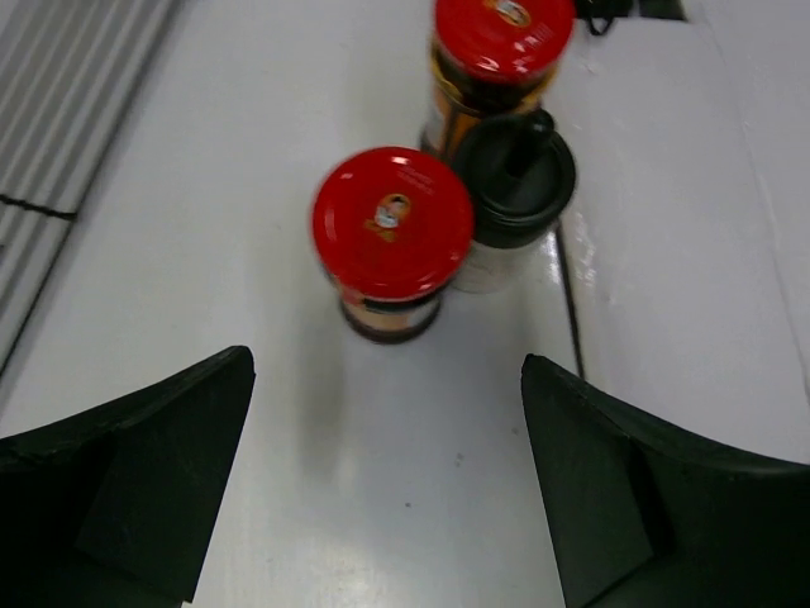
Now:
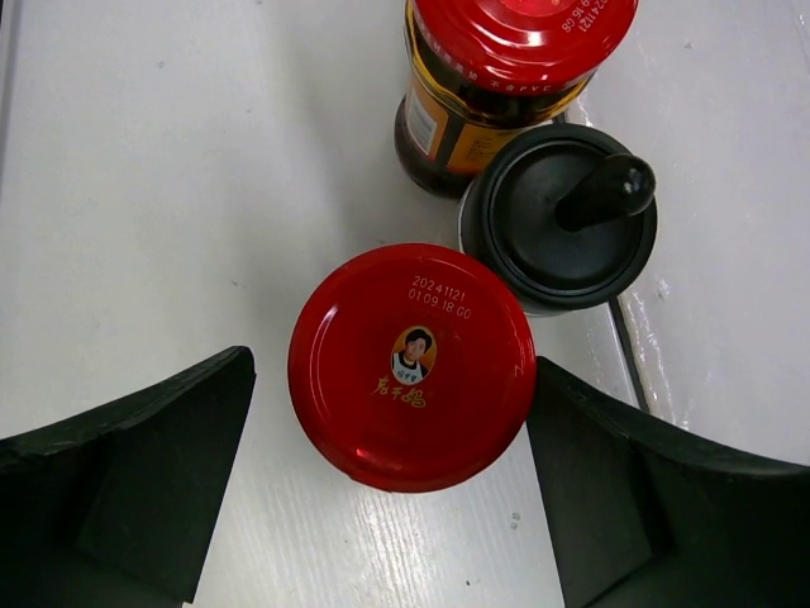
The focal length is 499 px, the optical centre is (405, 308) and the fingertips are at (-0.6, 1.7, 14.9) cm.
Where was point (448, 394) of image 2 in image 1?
[412, 236]
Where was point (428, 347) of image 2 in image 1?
[403, 207]
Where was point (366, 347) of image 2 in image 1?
[363, 199]
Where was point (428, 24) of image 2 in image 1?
[442, 37]
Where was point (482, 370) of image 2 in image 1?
[436, 226]
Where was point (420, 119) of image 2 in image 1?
[435, 119]
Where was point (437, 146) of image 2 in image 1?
[443, 138]
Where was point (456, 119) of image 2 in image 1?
[455, 109]
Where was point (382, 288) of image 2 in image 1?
[380, 167]
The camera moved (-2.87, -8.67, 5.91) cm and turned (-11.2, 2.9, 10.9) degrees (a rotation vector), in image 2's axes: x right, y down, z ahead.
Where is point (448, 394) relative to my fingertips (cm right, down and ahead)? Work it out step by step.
In image 1: (412, 236)
Lens distortion: small
Without the rotation = (412, 236) rotated by (11.2, -2.9, -10.9) degrees = (362, 135)
Shift in y = 135 - 394 = -259 px
Pixels from centre = 135 - 308 = -173 px
Depth = (focal length × move down - pixels from centre × move ahead) / shift = (499 × (-8.67) - (-173) × 5.91) / (-259) = (-4326.33 - (-1022.43)) / (-259) = -3303.9 / (-259) = 12.8 cm
Right of the camera = (x - centre x) × depth / focal length = (448 - 405) × 12.8 / 499 = 1.1 cm
Down from the camera = (y - centre y) × depth / focal length = (394 - 308) × 12.8 / 499 = 2.2 cm
Offset = (right, down, depth) - fingertips = (1.1, 2.2, 12.8) - (-0.6, 1.7, 14.9) = (1.7, 0.5, -2.1) cm
Is that point where the fingertips would close? maybe
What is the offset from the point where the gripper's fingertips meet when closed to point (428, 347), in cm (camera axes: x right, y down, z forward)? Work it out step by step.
In image 1: (403, 207)
Lens distortion: small
Without the rotation = (403, 207) rotated by (11.2, -2.9, -10.9) degrees = (347, 105)
Shift in y = 105 - 347 = -242 px
Pixels from centre = 105 - 308 = -203 px
Depth = (focal length × move down - pixels from centre × move ahead) / shift = (499 × (-8.67) - (-203) × 5.91) / (-242) = (-4326.33 - (-1199.73)) / (-242) = -3126.6 / (-242) = 12.9 cm
Right of the camera = (x - centre x) × depth / focal length = (428 - 405) × 12.9 / 499 = 0.6 cm
Down from the camera = (y - centre y) × depth / focal length = (347 - 308) × 12.9 / 499 = 1.0 cm
Offset = (right, down, depth) - fingertips = (0.6, 1.0, 12.9) - (-0.6, 1.7, 14.9) = (1.2, -0.7, -2.0) cm
Is that point where the fingertips would close? no
